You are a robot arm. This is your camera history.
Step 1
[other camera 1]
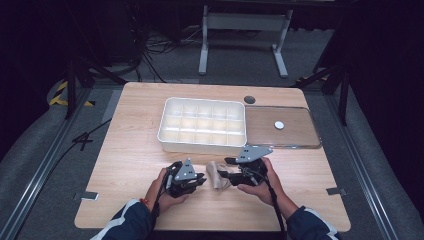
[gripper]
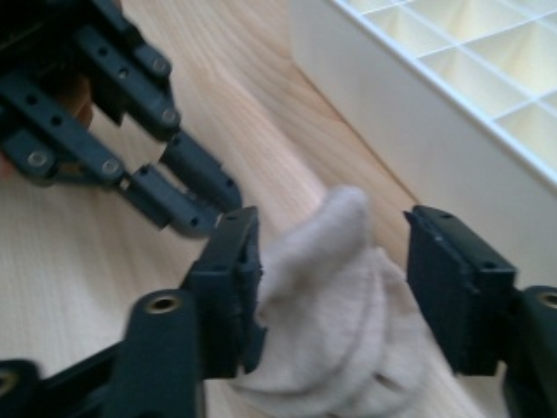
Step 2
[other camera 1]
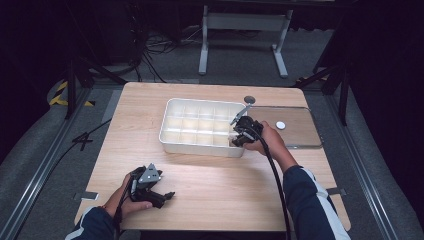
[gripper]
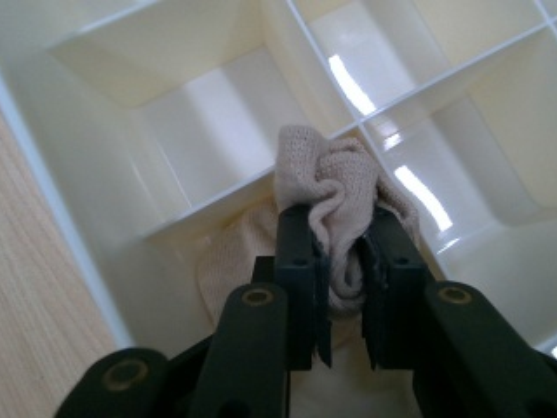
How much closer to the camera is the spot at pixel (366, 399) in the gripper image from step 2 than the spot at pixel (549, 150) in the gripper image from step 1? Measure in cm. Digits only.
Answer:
5.5
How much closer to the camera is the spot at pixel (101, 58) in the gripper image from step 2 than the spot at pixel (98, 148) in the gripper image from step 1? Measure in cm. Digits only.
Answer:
2.5
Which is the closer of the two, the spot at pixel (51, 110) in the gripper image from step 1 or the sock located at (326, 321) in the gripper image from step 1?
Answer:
sock located at (326, 321) in the gripper image from step 1
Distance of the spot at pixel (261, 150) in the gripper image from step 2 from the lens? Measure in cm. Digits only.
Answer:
14.8
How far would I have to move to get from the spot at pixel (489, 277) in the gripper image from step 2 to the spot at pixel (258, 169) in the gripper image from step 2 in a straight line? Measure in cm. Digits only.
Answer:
9.9
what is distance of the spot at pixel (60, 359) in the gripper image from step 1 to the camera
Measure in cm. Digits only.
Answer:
17.1
